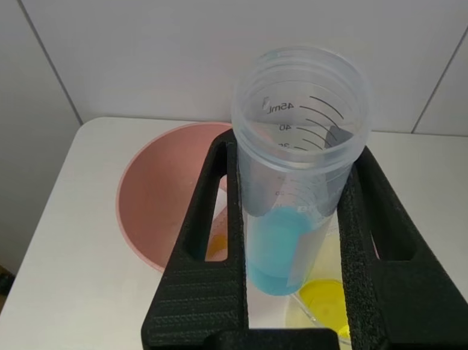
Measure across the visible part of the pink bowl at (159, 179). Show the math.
Actual size ≈ 12.2 cm
Edge pixels: (131, 247), (189, 124)
Size in the image = sqrt((189 - 131)^2 + (247 - 124)^2) = 136 px
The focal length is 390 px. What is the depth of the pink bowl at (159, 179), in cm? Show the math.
Depth = focal length * actual size / size in the image = 390 * 12.2 / 136 = 35.0 cm
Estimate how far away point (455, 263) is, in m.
0.376
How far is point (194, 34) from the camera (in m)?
0.366
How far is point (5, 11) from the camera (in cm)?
35.4
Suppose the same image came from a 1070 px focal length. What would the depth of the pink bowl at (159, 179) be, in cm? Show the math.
Depth = focal length * actual size / size in the image = 1070 * 12.2 / 136 = 96.0 cm
